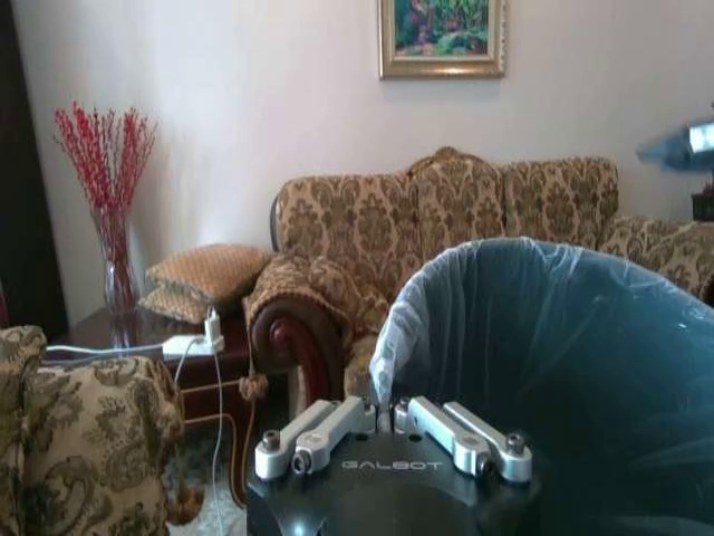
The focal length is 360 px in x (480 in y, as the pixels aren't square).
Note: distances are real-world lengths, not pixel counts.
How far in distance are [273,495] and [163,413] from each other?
2.469ft

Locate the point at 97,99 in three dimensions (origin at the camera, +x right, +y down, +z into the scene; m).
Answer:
(-1.334, -0.647, 1.827)

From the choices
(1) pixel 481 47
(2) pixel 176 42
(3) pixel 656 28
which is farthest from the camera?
(3) pixel 656 28

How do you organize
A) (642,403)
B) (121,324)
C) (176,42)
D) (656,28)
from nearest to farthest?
(642,403) < (121,324) < (176,42) < (656,28)

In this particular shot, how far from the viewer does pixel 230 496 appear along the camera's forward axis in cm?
144.6

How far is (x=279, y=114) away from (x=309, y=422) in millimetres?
2041

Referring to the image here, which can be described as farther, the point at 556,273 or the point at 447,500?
the point at 556,273

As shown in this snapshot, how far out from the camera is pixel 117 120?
1833 mm

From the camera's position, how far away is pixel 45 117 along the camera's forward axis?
5.876 ft

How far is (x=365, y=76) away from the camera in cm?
208.5

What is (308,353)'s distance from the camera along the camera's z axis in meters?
1.278

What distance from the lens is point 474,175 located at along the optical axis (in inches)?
79.35

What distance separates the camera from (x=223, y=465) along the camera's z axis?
1.405m

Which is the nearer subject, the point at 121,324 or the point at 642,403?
the point at 642,403

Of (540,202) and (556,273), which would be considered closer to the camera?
(556,273)

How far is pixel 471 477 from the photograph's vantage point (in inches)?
4.67

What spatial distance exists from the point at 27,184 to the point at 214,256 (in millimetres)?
920

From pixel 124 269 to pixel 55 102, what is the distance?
0.717 metres

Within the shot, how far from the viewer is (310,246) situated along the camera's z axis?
5.911ft

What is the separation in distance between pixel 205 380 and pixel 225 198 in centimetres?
94.7

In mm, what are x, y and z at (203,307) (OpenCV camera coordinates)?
(-649, 114, 1491)

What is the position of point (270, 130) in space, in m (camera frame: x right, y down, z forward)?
(-0.503, -0.584, 2.011)

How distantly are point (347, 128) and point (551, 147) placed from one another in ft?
4.460
